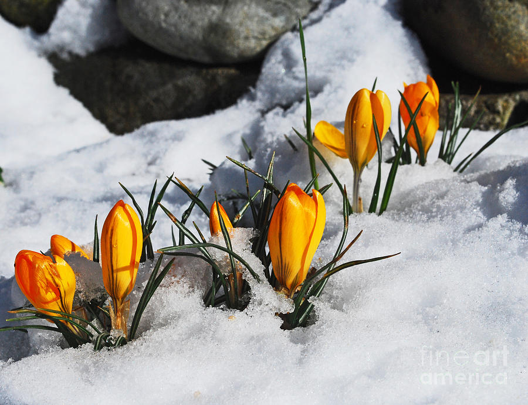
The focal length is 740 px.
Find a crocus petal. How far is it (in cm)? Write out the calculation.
Position in the image: (295, 235)
Edges: (286, 288), (301, 189)
Apparent size = sqrt((301 - 286)^2 + (288 - 189)^2) = 100 px
Actual size: about 4.4 cm
Depth = focal length * actual size / apparent size = 740 * 4.4 / 100 = 32.6 cm
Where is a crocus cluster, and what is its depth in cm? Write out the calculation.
Position in the image: (61, 276)
Edges: (23, 292), (141, 243)
Apparent size = sqrt((141 - 23)^2 + (292 - 243)^2) = 128 px
Actual size: about 5.6 cm
Depth = focal length * actual size / apparent size = 740 * 5.6 / 128 = 32.4 cm
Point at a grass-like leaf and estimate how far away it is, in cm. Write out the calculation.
Position in the image: (308, 107)
Edges: (300, 18), (317, 189)
Apparent size = sqrt((317 - 300)^2 + (189 - 18)^2) = 172 px
Actual size: about 10.3 cm
Depth = focal length * actual size / apparent size = 740 * 10.3 / 172 = 44.3 cm
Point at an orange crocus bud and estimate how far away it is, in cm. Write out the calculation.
Position in the image: (121, 257)
Edges: (118, 327), (122, 200)
Apparent size = sqrt((122 - 118)^2 + (327 - 200)^2) = 127 px
Actual size: about 5.6 cm
Depth = focal length * actual size / apparent size = 740 * 5.6 / 127 = 32.6 cm
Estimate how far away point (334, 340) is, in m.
0.342
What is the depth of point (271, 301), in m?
0.355
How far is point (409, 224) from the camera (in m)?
0.423
